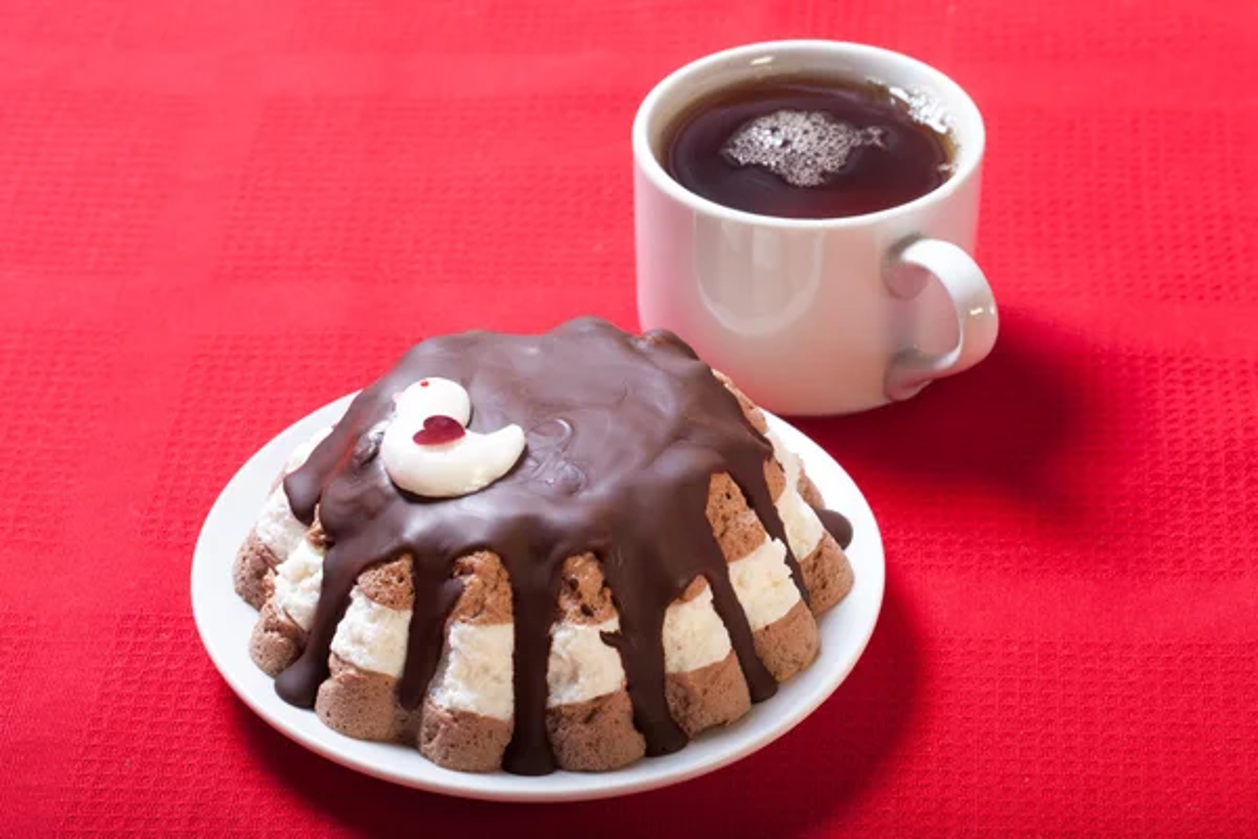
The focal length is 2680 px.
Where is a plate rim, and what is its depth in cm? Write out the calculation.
Location: (523, 783)
Opposite edges: (202, 638), (850, 670)
Size in the image = √((850 − 202)² + (670 − 638)²) = 649 px
Actual size ≈ 13.4 cm
Distance = focal length × actual size / size in the image = 2680 × 13.4 / 649 = 55.3 cm
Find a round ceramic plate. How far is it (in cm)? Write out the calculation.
Location: (500, 785)
Opposite edges: (198, 628), (852, 665)
Size in the image = √((852 − 198)² + (665 − 628)²) = 655 px
Actual size ≈ 14.1 cm
Distance = focal length × actual size / size in the image = 2680 × 14.1 / 655 = 57.7 cm
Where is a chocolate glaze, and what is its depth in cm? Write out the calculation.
Location: (546, 508)
Opposite edges: (328, 550), (768, 458)
Size in the image = √((768 − 328)² + (550 − 458)²) = 450 px
Actual size ≈ 9.4 cm
Distance = focal length × actual size / size in the image = 2680 × 9.4 / 450 = 56.0 cm
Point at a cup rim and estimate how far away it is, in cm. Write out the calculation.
Location: (797, 223)
Opposite edges: (634, 135), (986, 139)
Size in the image = √((986 − 634)² + (139 − 135)²) = 352 px
Actual size ≈ 8.6 cm
Distance = focal length × actual size / size in the image = 2680 × 8.6 / 352 = 65.5 cm
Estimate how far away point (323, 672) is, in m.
0.564
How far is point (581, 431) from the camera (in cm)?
56.4
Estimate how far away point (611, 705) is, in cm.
55.3
